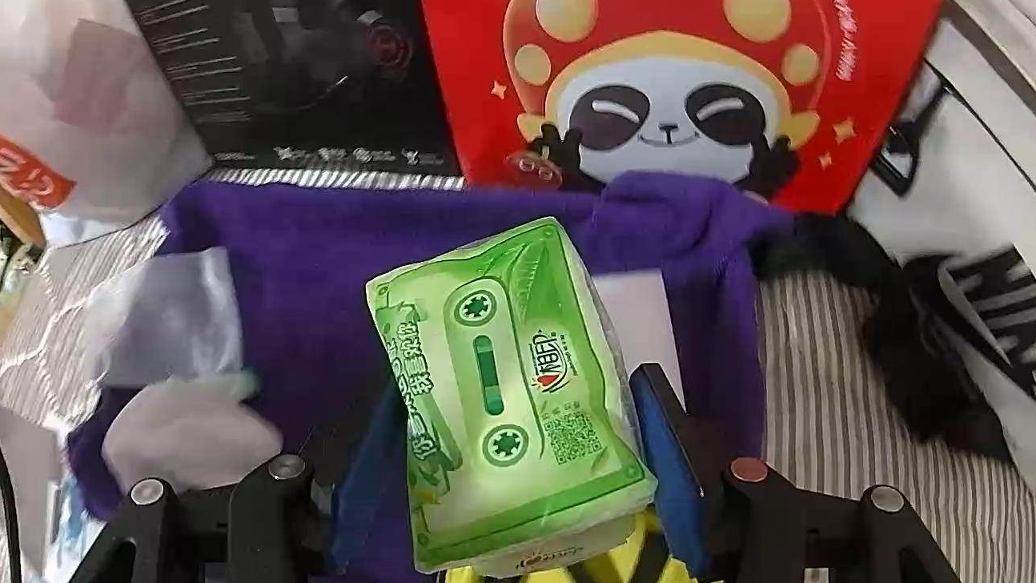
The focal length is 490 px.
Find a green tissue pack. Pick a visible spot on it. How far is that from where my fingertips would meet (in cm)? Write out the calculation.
Where the fingertips would meet: at (522, 382), depth ≈ 12.9 cm
Green tissue pack: at (523, 466), depth ≈ 9.2 cm
Ahead = object depth - fingertip depth = 9.2 - 12.9 = -3.7 cm
Right of the fingertips ≈ 0.0 cm
Down from the fingertips ≈ 0.8 cm
Total distance = √(ahead² + right² + down²) = √((-3.7)² + 0.0² + 0.8²) = 3.8 cm
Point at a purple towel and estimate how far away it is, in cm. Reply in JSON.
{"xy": [305, 253], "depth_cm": 27.7}
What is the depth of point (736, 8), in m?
0.168
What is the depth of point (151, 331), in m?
0.222
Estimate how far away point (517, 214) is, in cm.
24.9
